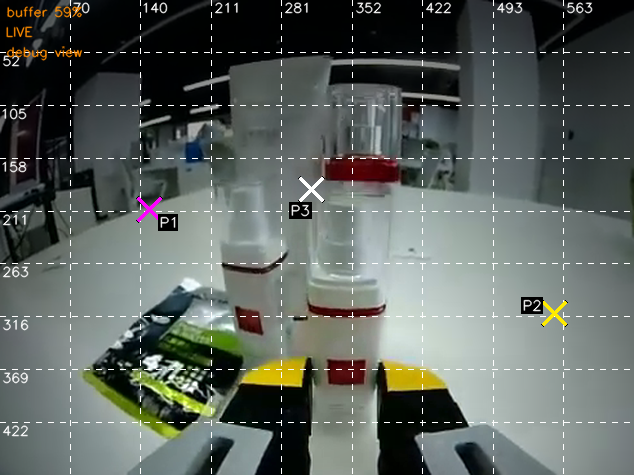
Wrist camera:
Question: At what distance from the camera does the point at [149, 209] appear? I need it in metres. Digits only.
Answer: 0.64

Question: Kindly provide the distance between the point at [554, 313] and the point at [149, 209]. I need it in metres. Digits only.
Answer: 0.84

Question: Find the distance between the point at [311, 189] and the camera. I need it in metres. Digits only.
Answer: 0.14

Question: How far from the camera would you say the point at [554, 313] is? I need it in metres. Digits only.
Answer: 0.19

